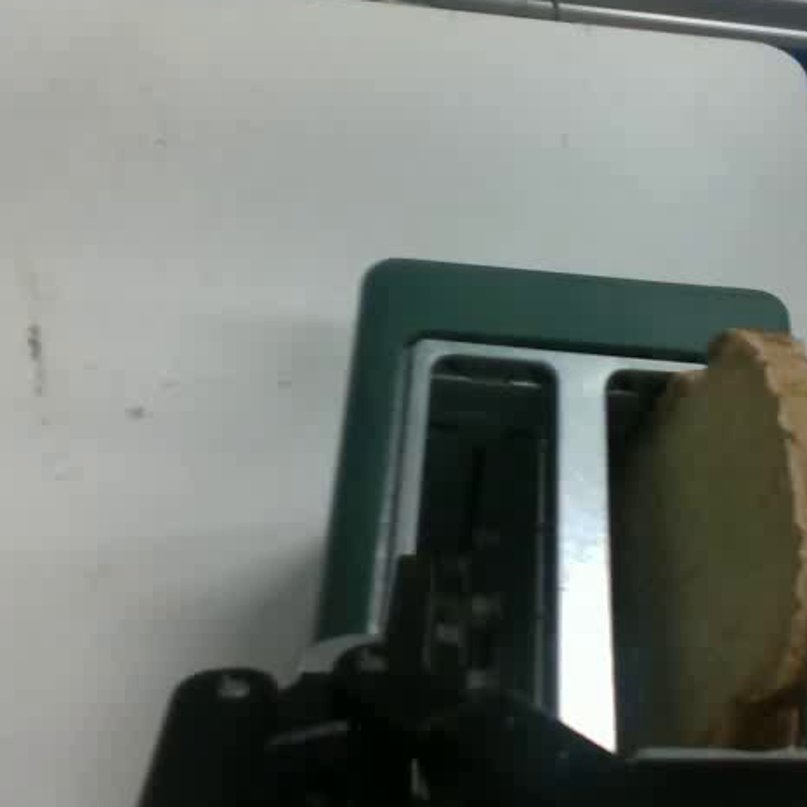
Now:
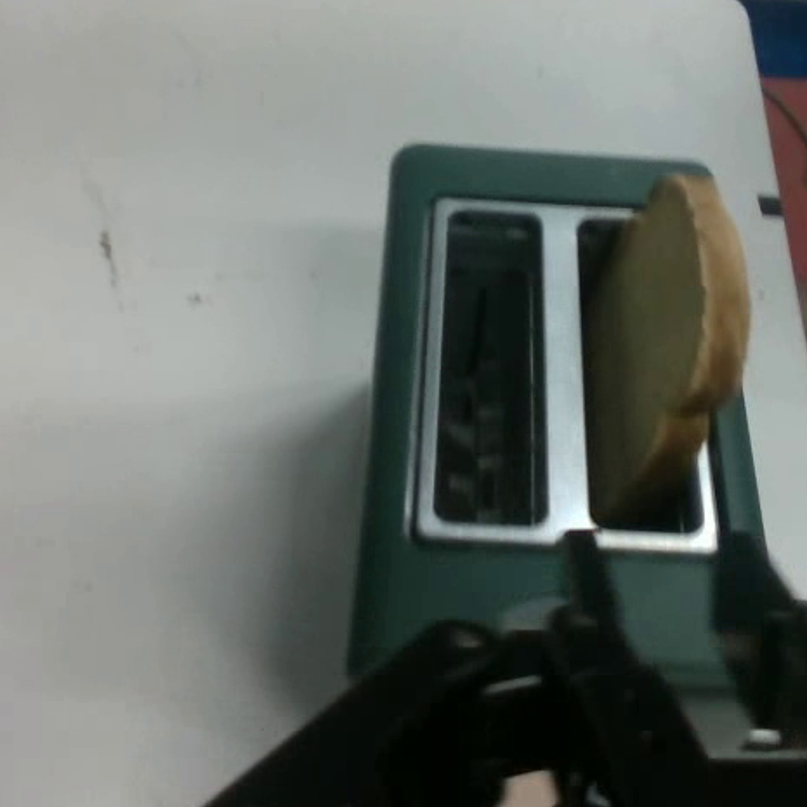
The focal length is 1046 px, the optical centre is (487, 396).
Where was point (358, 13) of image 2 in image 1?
[357, 67]
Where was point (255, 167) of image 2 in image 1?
[224, 249]
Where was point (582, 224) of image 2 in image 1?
[612, 378]
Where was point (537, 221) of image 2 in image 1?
[551, 373]
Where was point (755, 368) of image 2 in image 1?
out of view
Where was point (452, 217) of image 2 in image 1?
[436, 364]
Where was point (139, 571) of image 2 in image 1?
[30, 785]
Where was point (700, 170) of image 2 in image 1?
[774, 312]
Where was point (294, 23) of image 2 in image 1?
[282, 78]
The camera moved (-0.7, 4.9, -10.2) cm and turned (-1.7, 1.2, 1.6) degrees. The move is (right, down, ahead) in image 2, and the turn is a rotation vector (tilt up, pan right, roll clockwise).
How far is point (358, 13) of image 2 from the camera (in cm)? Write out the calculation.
Match in image 1: (357, 67)
Lens distortion: small
Without the rotation = (357, 67) rotated by (1.7, -1.2, -1.6) degrees = (324, 36)
Disparity in x = 324 − 358 = -34 px
Pixels from centre = 324 − 487 = -163 px
Depth = (focal length × move right − pixels from centre × move ahead) ÷ disparity = (1046 × (-0.7) − (-163) × (-10.2)) ÷ (-34) = (-732.2 − 1662.6) ÷ (-34) = -2394.8 ÷ (-34) = 70.4 cm
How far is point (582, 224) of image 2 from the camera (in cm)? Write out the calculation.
Match in image 1: (612, 378)
Lens distortion: small
Without the rotation = (612, 378) rotated by (1.7, -1.2, -1.6) degrees = (589, 344)
Disparity in y = 344 − 224 = 120 px
Pixels from centre = 344 − 396 = -52 px
Depth = (focal length × move down − pixels from centre × move ahead) ÷ disparity = (1046 × 4.9 − (-52) × (-10.2)) ÷ 120 = (5125.4 − 530.4) ÷ 120 = 4595 ÷ 120 = 38.3 cm
